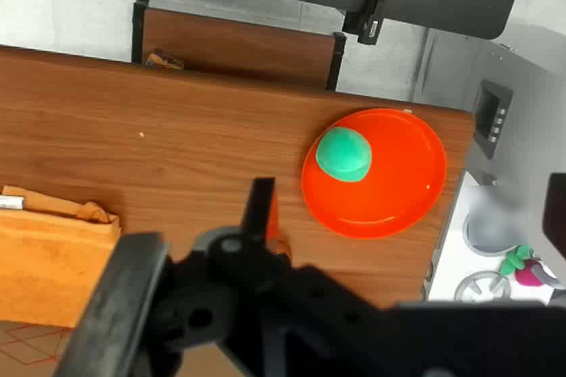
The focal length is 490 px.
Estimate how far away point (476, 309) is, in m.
0.10
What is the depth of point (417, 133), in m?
0.62
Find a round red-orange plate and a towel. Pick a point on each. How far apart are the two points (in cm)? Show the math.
Round red-orange plate: pixel (368, 209), depth ≈ 66.4 cm
Towel: pixel (35, 254), depth ≈ 60.5 cm
Gap in the image plane ≈ 41.3 cm
Depth gap = 66.4 - 60.5 = 5.9 cm
Distance = √(gap in the image plane² + depth gap²) = √(41.3² + 5.9²) = 41.7 cm
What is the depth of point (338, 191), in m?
0.65
